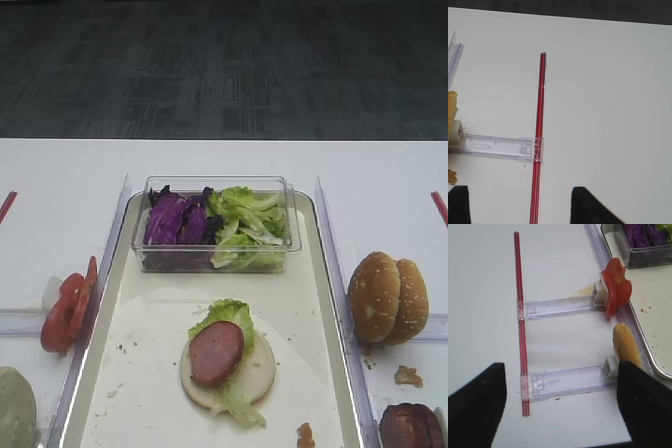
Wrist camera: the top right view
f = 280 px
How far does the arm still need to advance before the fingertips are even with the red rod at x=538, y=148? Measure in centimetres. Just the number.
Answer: 27.3
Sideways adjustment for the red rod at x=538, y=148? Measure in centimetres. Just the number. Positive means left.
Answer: -2.8
